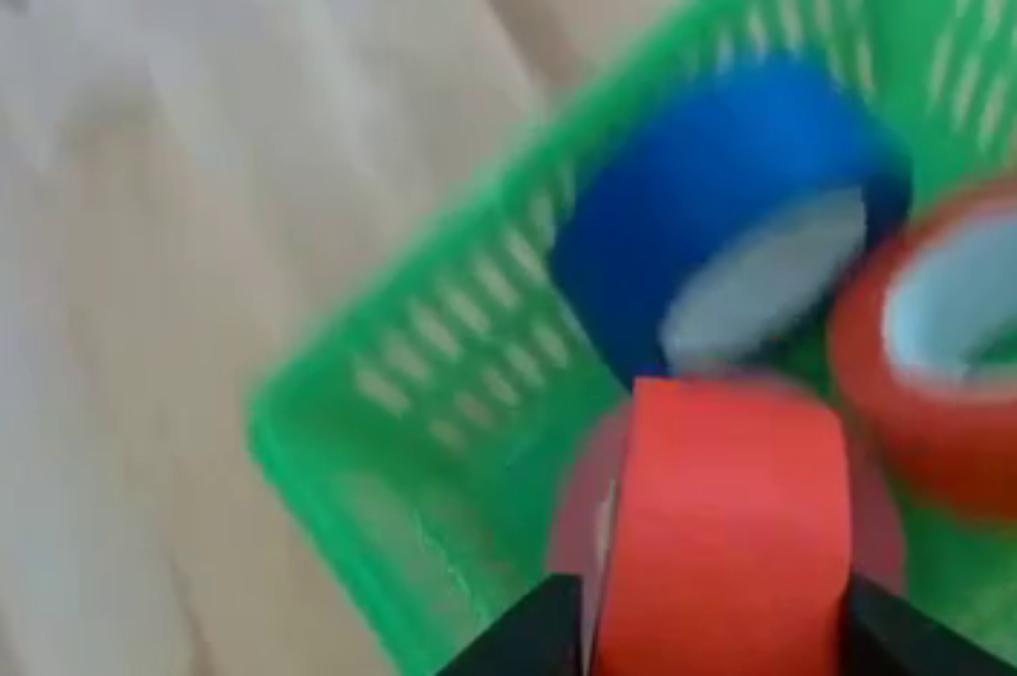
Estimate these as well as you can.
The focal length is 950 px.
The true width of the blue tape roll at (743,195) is 2.3 inches.
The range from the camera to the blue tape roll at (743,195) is 5.8 inches.
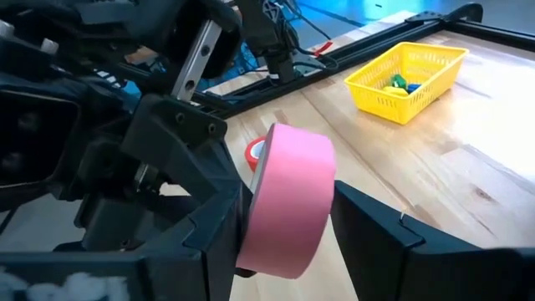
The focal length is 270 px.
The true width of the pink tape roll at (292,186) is 1.0 inches.
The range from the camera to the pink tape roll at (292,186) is 3.6 inches.
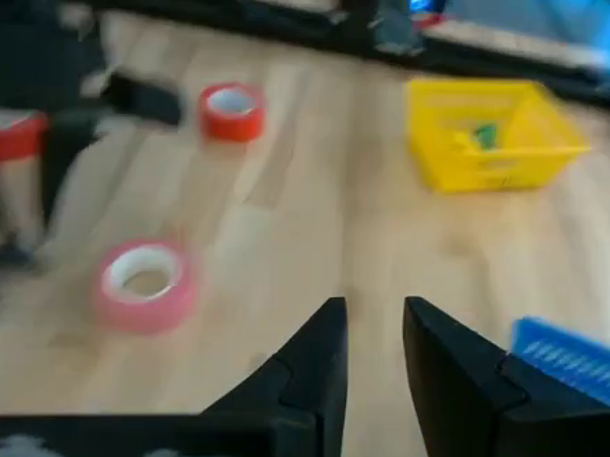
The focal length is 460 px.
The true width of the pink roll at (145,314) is 2.3 inches.
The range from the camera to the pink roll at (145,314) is 10.8 inches.
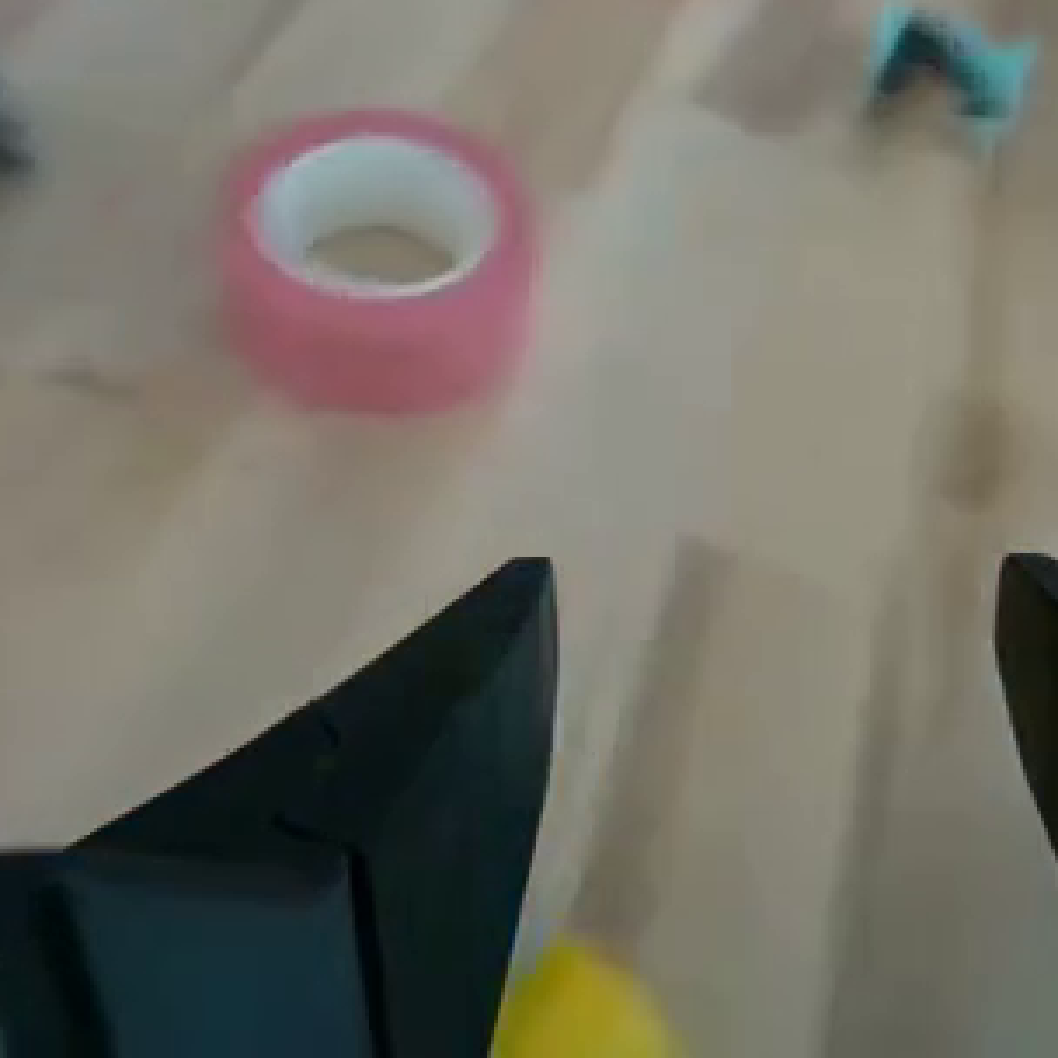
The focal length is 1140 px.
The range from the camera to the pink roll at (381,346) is 8.2 inches.
